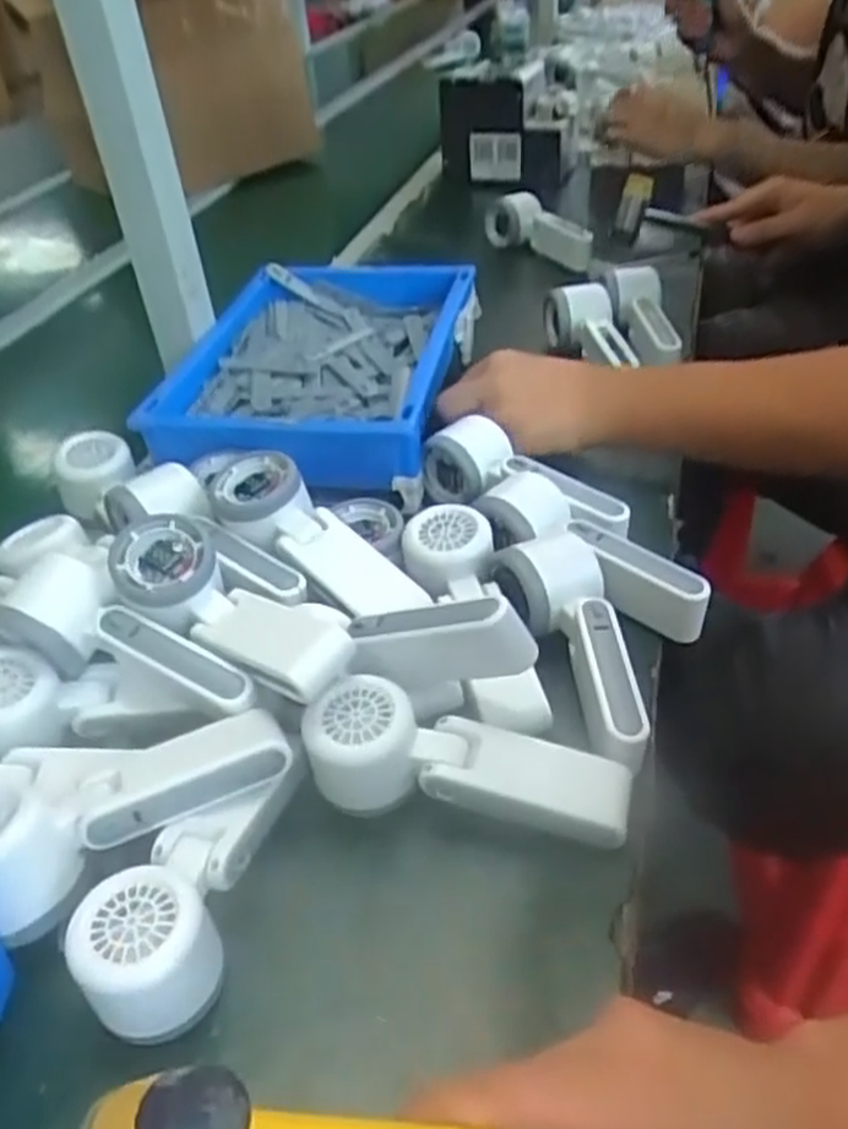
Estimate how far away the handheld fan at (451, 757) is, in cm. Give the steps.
Endpoints: (301, 736), (631, 782)
Physical size ≈ 16.8 cm
Size in the image = sqrt((631 - 301)^2 + (782 - 736)^2) = 333 px
Focal length ≈ 900 px
Distance = focal length * physical size / size in the image = 900 * 16.8 / 333 = 45.4 cm
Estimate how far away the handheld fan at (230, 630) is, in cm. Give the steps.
Endpoints: (116, 536), (346, 672)
Physical size ≈ 14.6 cm
Size in the image = sqrt((346 - 116)^2 + (672 - 536)^2) = 267 px
Distance = focal length * physical size / size in the image = 900 * 14.6 / 267 = 49.2 cm
